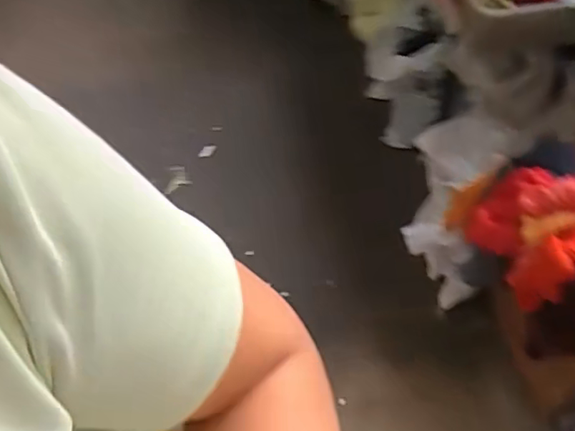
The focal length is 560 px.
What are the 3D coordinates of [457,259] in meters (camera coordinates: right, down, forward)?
(0.413, 0.108, 1.334)

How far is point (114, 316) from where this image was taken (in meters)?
0.209

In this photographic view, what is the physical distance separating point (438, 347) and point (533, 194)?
21.34 inches

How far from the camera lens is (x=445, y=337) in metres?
1.377

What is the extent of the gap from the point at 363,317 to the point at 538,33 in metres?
0.784

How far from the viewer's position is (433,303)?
1397 millimetres

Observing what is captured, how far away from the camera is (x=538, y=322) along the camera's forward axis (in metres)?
1.112

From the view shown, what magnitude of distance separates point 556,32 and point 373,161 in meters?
0.819

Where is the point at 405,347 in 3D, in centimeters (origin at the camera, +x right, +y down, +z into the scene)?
(30.0, 33.2, 139.7)

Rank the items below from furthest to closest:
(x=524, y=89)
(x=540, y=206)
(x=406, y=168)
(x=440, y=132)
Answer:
(x=406, y=168) > (x=440, y=132) > (x=524, y=89) > (x=540, y=206)

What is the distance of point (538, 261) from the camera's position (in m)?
0.979

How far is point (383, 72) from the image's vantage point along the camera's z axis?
155.6 cm

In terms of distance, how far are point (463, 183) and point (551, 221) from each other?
0.953 ft

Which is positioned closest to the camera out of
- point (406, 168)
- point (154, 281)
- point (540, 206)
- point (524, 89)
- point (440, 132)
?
point (154, 281)

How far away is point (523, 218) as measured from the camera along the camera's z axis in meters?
1.008

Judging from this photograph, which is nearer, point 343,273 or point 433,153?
point 433,153

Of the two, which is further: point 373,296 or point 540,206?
point 373,296

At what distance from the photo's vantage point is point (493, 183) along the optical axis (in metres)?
1.122

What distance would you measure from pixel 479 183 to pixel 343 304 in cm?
47.4

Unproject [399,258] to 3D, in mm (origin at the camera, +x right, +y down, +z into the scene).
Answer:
(285, 109, 1406)

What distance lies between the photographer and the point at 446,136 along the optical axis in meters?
1.291

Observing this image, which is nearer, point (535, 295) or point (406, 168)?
point (535, 295)

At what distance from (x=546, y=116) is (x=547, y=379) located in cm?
57.1
